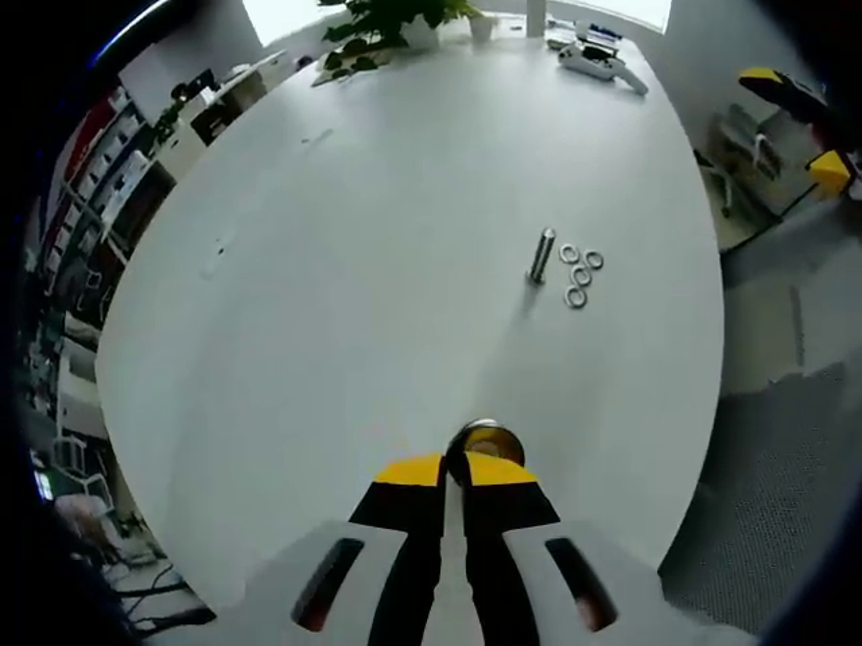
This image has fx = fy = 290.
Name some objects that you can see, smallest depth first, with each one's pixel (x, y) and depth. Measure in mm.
silver metal bolt: [535, 275]; 212 mm
metal washer: [594, 259]; 225 mm
metal washer: [569, 253]; 229 mm

